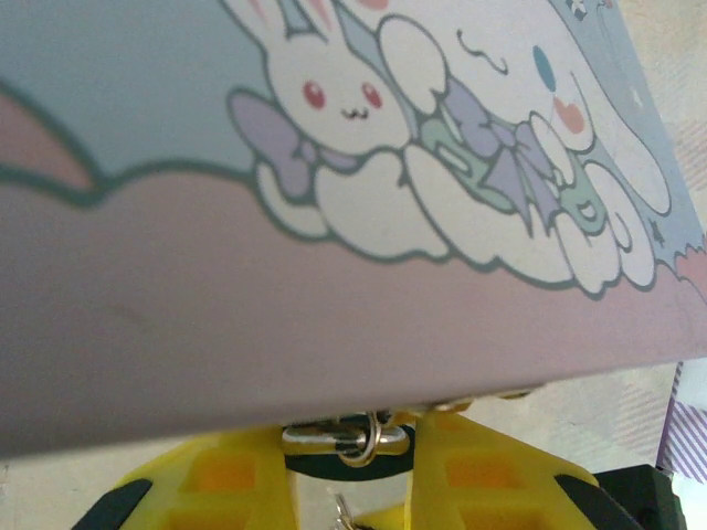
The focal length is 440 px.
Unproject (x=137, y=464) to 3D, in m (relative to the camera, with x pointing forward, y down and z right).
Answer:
(0.143, 0.066, -0.070)

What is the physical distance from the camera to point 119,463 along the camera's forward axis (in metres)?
0.139

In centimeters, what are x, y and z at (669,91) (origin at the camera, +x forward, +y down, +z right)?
(34.9, -14.3, 26.2)

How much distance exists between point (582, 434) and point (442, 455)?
1.168 ft

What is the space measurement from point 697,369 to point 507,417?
0.412m

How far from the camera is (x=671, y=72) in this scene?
1.130 ft

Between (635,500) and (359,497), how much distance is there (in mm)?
112

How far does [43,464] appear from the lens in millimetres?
126

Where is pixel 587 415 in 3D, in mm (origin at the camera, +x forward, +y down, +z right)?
(354, 123, 198)

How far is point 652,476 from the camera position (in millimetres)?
134

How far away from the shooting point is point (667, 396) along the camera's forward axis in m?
0.475

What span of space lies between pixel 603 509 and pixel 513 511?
12mm

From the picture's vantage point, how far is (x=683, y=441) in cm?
53.7

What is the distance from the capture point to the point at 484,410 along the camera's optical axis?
26.2cm

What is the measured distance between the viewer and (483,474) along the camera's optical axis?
66 millimetres

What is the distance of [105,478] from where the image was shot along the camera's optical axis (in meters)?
0.138
